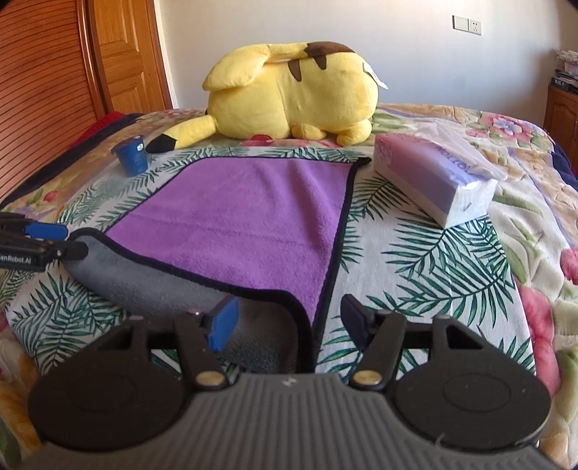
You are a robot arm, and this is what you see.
(1) How far is the spot at 391,70 from me, looking through this camera? Reply in plain English.
Solution: Depth: 118.4 cm.
(2) Can you measure the spot at 276,96 to the spot at 143,176? Reply in plain English.
Solution: approx 30.8 cm
(3) For this image, determine the depth of the spot at 234,108. Reply in plain English.
Solution: Looks like 50.9 cm.
(4) Who is nearer to the camera, the spot at 143,266 or the spot at 93,64? Reply in plain English.
Solution: I'd say the spot at 143,266.
(5) At what distance from the camera does the spot at 276,96 appear? Reply in plain English.
Solution: Estimated at 49.8 cm.
(6) Of the spot at 386,51 and the spot at 143,176, which has the smaller depth? Reply in plain English.
Solution: Pretty sure it's the spot at 143,176.
